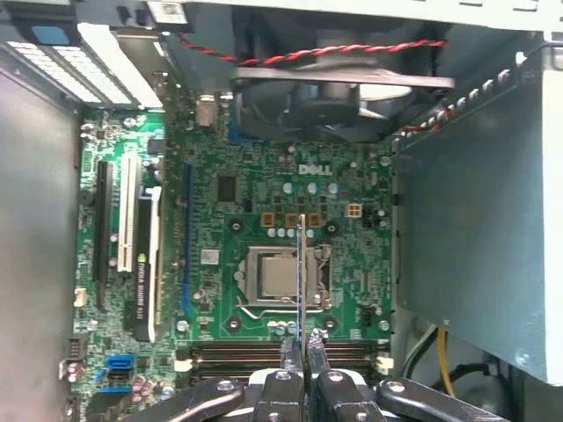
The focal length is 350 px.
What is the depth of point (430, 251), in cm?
23.8
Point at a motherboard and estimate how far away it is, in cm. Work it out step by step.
Position in the image: (192, 206)
Endpoints: (77, 254), (390, 256)
Span in pixels = √((390 - 77)² + (256 - 254)²) = 313 px
True span ≈ 24.3 cm
Depth = focal length · true span / span in pixels = 350 · 24.3 / 313 = 27.2 cm
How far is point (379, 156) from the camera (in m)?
0.284
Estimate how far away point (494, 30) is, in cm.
14.4
